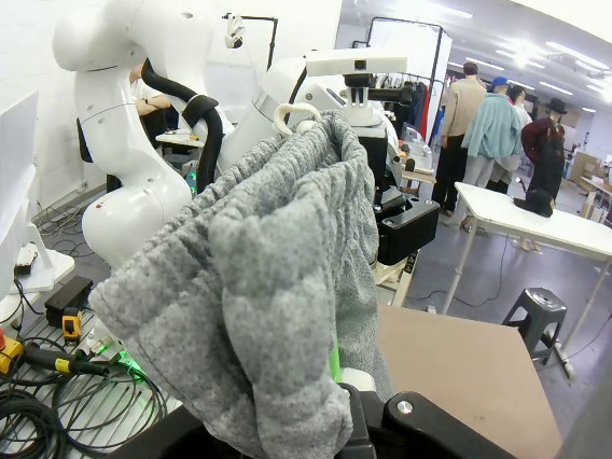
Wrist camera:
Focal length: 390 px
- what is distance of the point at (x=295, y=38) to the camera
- 365.5cm.
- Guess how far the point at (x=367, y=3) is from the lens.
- 483.2cm.
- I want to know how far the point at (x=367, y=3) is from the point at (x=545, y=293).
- 457.8cm.
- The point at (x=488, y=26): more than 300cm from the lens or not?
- Yes.
